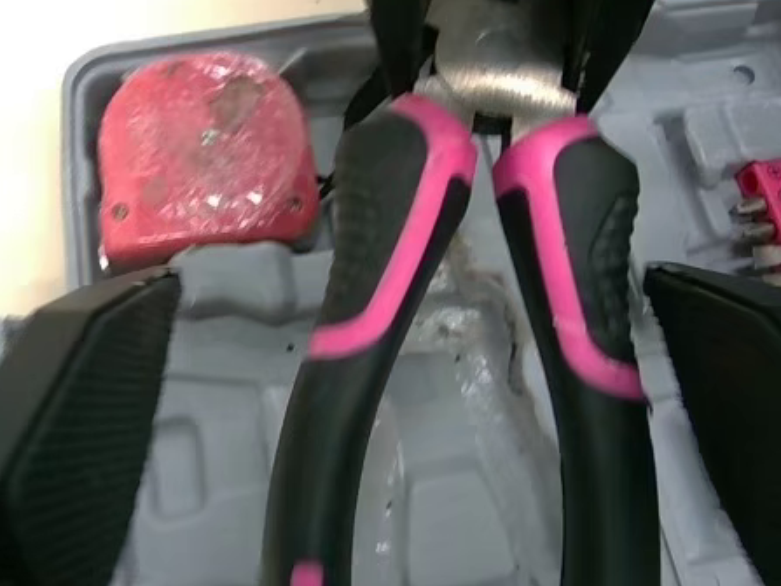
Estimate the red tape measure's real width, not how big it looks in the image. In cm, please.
5.9

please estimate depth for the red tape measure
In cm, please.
19.1

